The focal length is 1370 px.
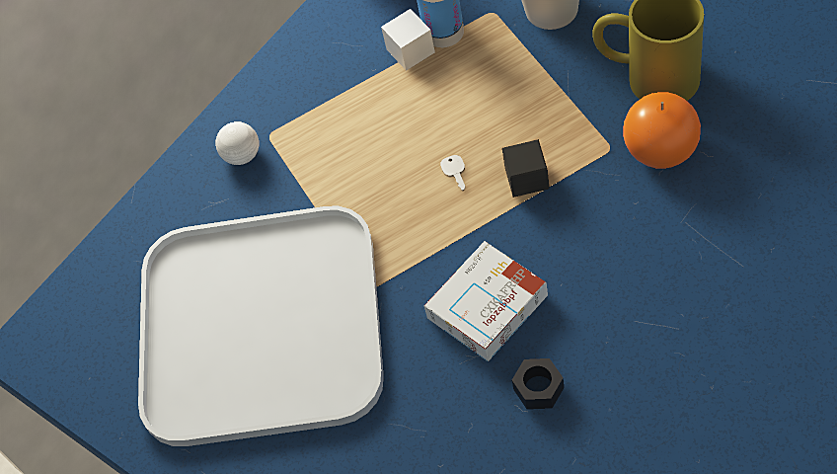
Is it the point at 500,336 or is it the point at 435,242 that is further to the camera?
the point at 435,242

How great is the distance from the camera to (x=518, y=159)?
4.228ft

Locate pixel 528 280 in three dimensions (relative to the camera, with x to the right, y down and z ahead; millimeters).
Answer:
(99, 40, 1231)

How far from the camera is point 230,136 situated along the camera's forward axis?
1343mm

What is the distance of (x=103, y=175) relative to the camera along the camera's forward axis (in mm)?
1791

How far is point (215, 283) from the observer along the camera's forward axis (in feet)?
4.269

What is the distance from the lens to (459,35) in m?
1.415

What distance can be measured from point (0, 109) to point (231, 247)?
16.87 inches

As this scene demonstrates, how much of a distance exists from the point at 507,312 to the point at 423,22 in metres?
0.346

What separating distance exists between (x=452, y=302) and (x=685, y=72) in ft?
1.045

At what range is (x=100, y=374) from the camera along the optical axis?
127.1cm

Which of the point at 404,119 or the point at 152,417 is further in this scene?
the point at 404,119

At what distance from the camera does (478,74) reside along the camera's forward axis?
1.394 meters

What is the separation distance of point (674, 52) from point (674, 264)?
197 millimetres

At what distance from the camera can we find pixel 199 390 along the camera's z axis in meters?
1.243

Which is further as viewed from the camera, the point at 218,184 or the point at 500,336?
the point at 218,184

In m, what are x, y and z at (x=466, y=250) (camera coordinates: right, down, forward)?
(0.045, 0.013, 1.287)
